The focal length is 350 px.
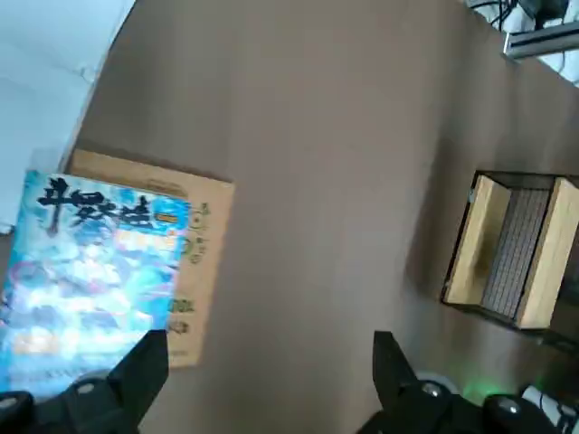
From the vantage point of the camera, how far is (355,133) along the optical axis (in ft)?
1.77

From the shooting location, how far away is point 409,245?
66.5 centimetres

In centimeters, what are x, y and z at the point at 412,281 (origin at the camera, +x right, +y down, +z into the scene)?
(24.0, 11.8, 69.0)

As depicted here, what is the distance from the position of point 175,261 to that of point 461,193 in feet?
2.01

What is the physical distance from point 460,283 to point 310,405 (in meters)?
0.43

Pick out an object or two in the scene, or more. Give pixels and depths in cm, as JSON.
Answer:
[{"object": "light blue book", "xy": [93, 271], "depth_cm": 33.9}]

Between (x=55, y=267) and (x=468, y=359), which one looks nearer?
(x=55, y=267)

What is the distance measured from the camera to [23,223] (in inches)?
11.96

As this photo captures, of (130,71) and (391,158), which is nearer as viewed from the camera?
(130,71)

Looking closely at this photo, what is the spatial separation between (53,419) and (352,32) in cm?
54.7

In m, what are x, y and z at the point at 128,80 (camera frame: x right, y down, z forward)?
(-0.167, -0.145, 0.356)

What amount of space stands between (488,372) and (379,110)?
0.83 meters

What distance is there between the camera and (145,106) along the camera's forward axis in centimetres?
36.9

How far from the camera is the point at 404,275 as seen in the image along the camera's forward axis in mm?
671

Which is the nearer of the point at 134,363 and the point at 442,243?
the point at 134,363

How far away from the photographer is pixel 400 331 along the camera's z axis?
694 mm

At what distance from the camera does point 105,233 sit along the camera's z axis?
0.34 meters

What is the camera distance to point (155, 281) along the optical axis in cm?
36.7
